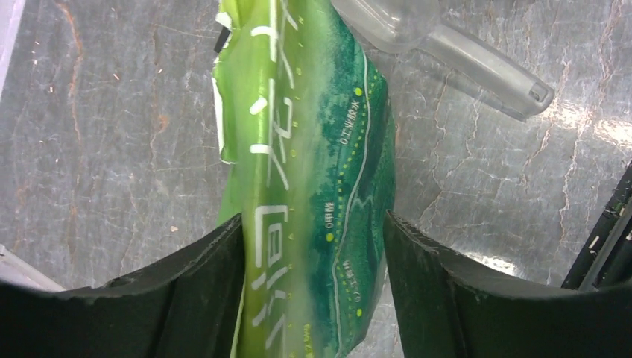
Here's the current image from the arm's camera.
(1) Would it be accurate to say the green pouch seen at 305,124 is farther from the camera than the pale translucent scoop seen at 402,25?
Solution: No.
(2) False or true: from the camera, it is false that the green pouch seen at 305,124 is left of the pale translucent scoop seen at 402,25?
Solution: False.
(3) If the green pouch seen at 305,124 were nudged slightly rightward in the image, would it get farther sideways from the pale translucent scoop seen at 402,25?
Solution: No.
